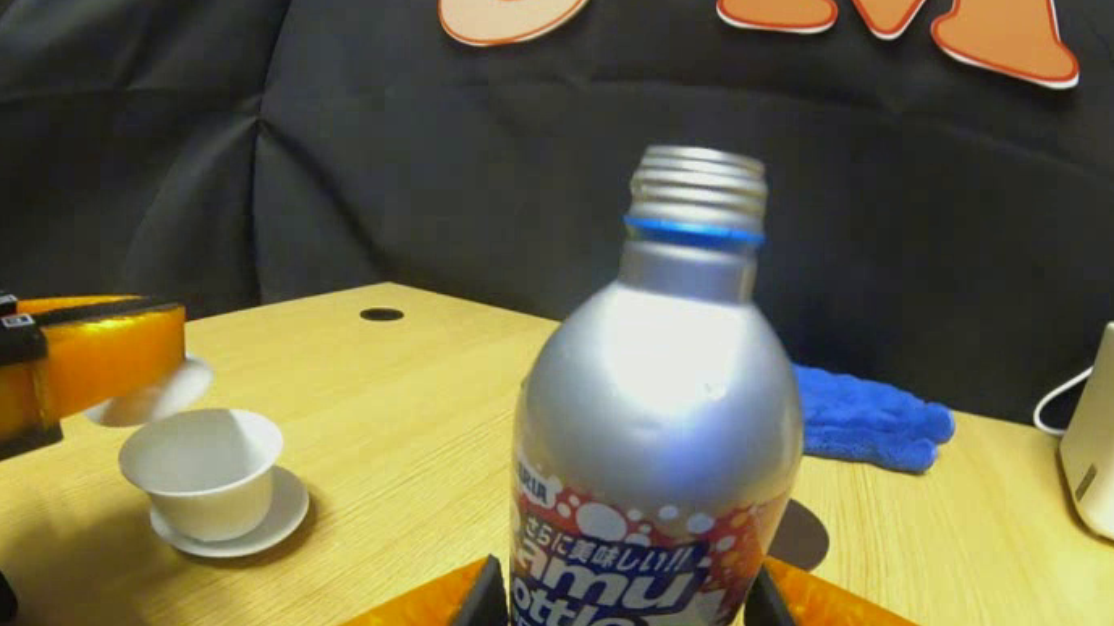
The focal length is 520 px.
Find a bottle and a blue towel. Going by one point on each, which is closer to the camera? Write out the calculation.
Bottle: pixel (657, 401), depth ≈ 9.2 cm
Blue towel: pixel (872, 426), depth ≈ 39.5 cm
Comparison: 9.2 < 39.5
Closer: bottle
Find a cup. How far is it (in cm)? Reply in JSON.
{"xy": [210, 499], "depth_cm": 16.0}
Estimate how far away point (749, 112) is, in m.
0.435
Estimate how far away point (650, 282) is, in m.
0.101
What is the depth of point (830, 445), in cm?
39.4
